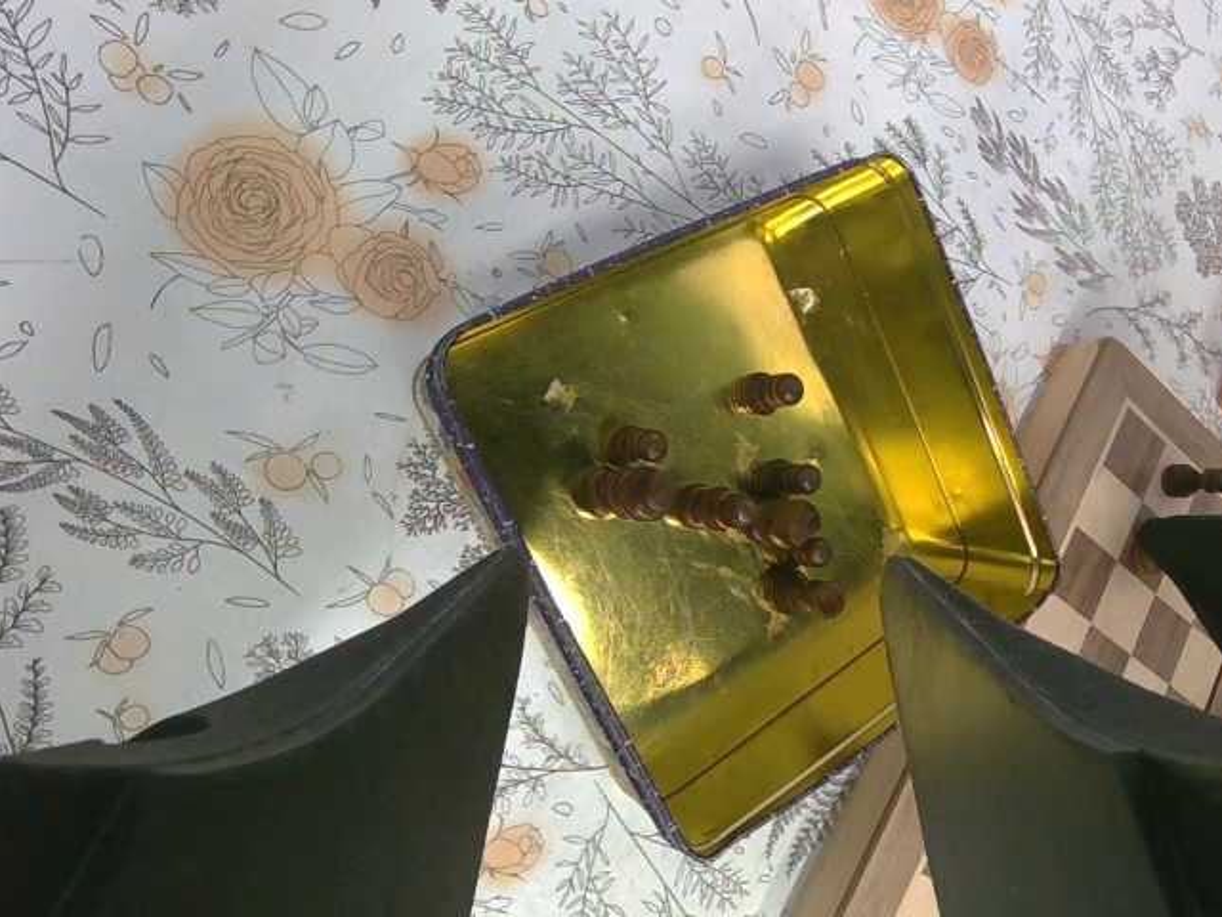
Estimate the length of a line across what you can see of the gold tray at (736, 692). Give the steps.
Real size ≈ 17.8 cm
Opposite edges: (648, 250), (887, 727)
Size in pixels = sqrt((887 - 648)^2 + (727 - 250)^2) = 534 px
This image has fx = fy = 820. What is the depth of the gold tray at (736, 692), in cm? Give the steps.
Distance = focal length * real size / size in pixels = 820 * 17.8 / 534 = 27.3 cm
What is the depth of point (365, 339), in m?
0.246
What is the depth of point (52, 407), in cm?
21.3
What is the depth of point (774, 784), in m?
0.255
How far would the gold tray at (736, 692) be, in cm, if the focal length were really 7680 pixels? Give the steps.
Distance = focal length * real size / size in pixels = 7680 * 17.8 / 534 = 256.0 cm
